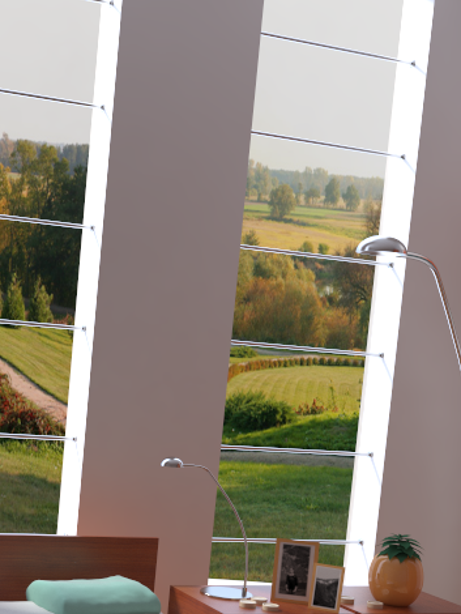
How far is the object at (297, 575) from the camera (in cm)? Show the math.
Edge pixels: (298, 540), (291, 602)
Physical size ~ 19.0 cm
Size in the image = sqrt((298 - 291)**2 + (602 - 540)**2) = 62 px
Focal length ~ 1160 px
Distance = focal length * physical size / size in the image = 1160 * 19.0 / 62 = 355.5 cm
